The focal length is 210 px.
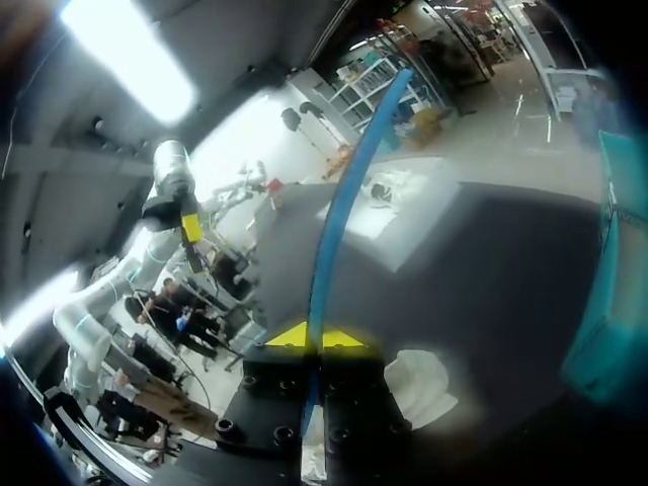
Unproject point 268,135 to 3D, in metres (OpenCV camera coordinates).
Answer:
(-1.053, -2.391, 4.120)

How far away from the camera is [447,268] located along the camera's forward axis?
340 mm

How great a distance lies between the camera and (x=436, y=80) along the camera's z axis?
2290mm

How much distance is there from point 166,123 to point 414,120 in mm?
4186

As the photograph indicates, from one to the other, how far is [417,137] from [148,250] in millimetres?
3217

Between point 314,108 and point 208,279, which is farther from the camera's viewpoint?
point 314,108

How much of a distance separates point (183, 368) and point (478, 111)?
21.874ft

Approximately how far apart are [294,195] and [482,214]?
1.810 m

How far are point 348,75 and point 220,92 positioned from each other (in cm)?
273.9

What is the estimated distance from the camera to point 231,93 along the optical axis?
140.43 inches

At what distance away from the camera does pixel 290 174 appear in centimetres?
449.2

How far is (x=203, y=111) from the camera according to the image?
11.438 feet

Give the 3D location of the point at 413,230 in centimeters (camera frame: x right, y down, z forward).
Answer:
(20.5, -3.2, 42.2)

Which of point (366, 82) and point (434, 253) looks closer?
point (434, 253)

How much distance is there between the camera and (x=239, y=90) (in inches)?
142.15

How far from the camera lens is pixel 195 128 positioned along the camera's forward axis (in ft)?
11.624

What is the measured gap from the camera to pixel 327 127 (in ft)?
14.534

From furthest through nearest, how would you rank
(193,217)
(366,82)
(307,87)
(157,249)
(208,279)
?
(307,87)
(366,82)
(208,279)
(157,249)
(193,217)

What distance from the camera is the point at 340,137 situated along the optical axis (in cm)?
458.1

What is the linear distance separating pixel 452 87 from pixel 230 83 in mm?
4491

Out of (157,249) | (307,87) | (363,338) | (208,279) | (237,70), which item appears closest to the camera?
(363,338)

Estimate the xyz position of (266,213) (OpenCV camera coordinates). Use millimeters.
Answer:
(-614, -393, 2530)

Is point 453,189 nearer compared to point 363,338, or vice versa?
point 363,338
